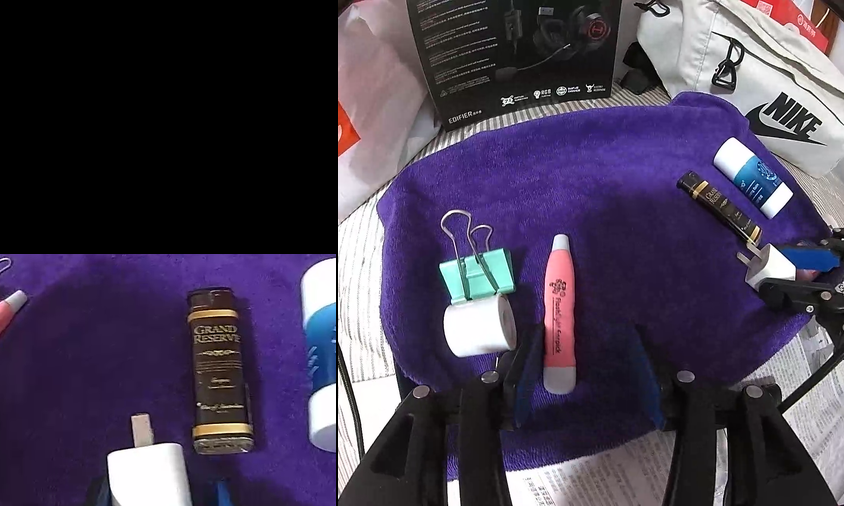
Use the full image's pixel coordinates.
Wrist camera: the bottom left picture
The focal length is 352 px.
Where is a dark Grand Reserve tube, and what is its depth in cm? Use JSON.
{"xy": [221, 375], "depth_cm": 14.0}
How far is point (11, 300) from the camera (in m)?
0.19
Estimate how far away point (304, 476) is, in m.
0.13
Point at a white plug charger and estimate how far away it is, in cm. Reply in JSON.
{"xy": [152, 492], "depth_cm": 10.8}
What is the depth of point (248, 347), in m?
0.16
